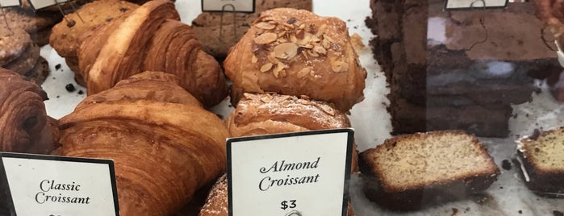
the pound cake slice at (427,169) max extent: 4.0 inches
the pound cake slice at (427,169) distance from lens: 26.7 inches
